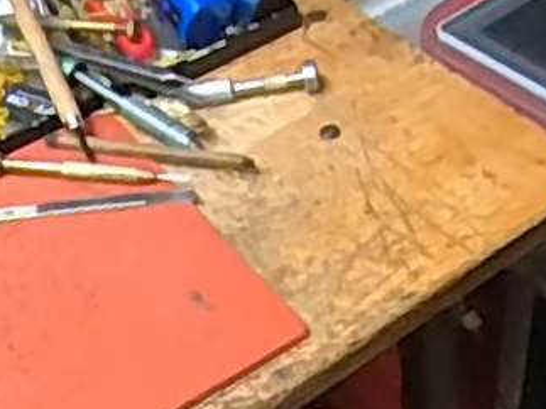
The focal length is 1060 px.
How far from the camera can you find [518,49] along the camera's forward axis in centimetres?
63.2

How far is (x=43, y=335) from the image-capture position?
479 millimetres

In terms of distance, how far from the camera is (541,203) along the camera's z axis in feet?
1.665

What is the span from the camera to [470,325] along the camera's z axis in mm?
965

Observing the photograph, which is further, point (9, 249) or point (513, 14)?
point (513, 14)

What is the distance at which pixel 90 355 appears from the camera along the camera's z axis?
0.468 m

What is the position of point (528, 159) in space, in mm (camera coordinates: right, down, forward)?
(128, -22, 535)

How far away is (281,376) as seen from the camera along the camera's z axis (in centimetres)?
45.9

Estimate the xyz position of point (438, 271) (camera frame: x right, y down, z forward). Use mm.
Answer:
(76, 31, 491)

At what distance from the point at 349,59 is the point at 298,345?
199mm

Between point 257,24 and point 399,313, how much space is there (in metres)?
0.209

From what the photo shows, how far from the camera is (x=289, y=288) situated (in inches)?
19.38

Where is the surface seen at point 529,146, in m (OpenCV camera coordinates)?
(0.130, -0.030, 0.540)

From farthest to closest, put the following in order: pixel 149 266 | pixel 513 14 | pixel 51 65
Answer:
pixel 513 14, pixel 51 65, pixel 149 266

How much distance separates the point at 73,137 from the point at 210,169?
7.6 cm

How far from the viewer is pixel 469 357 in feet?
3.214

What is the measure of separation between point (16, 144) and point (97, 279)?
108mm

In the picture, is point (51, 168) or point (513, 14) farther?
point (513, 14)

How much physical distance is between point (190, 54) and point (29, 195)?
12.8 cm

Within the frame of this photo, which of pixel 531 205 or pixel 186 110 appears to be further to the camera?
pixel 186 110

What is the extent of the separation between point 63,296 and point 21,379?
0.048 m

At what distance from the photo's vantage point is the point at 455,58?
63.2 cm

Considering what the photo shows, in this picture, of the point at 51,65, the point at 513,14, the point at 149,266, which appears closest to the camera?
the point at 149,266
